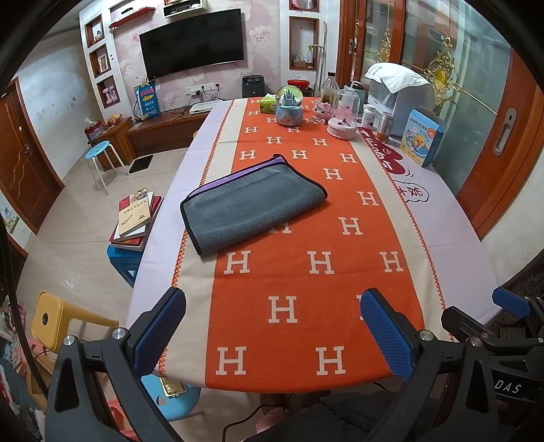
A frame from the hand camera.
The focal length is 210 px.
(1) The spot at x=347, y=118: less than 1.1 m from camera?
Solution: yes
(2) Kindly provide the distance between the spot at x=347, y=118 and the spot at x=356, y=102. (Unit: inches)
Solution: That's roughly 2.9 in.
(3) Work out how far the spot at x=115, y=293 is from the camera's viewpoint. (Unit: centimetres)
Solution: About 106.6 cm from the camera.
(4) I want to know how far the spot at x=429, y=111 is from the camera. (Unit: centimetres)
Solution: Looks like 45.5 cm.
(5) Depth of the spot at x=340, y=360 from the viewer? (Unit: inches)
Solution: About 10.3 in from the camera.
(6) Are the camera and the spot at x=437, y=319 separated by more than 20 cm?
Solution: yes
